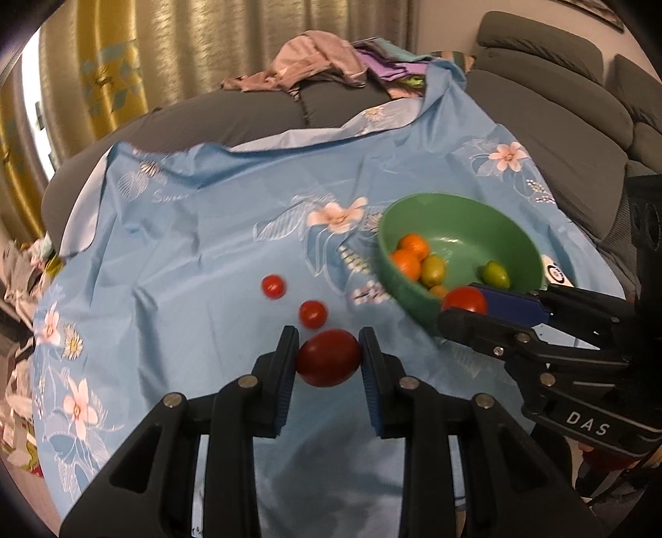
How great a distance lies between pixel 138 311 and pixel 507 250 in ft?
1.600

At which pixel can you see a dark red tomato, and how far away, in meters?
[328,363], 0.099 meters

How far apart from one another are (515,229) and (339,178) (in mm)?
332

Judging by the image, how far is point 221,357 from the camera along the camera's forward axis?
0.803 ft

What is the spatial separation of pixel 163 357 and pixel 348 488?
240mm

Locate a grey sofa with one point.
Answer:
(559, 108)

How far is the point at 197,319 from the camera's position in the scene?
10.85 inches

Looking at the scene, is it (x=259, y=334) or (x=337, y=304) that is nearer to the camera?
(x=259, y=334)

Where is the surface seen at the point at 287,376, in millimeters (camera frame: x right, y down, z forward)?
(-16, 39, 86)

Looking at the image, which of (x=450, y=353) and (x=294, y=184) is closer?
(x=450, y=353)

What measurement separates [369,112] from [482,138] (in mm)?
346

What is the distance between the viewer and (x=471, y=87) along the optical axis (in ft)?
1.950

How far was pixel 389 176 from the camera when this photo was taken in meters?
0.487

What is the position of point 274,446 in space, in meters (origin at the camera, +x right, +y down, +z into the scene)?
(-0.051, 0.155, 0.180)

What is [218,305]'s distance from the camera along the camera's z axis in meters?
0.291

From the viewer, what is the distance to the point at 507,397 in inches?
7.53

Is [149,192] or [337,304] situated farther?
[149,192]

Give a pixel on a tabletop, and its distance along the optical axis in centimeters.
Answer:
[186,232], 35.1 centimeters

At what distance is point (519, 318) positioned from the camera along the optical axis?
0.382ft

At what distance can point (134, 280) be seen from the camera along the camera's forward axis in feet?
0.960
